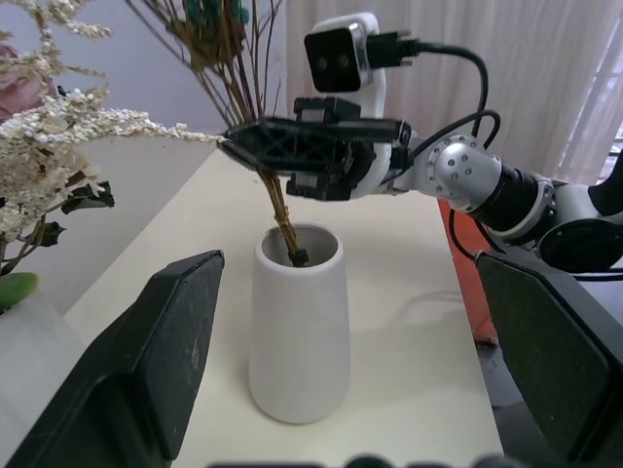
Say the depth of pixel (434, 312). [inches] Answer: 14.9 inches
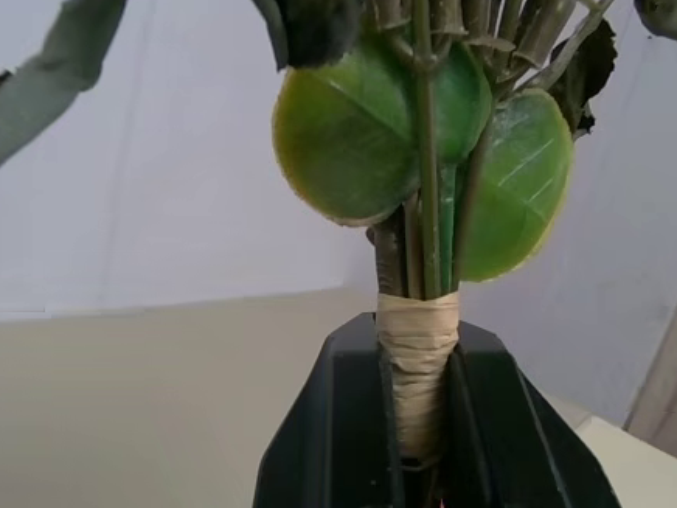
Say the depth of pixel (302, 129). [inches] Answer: 2.9 inches
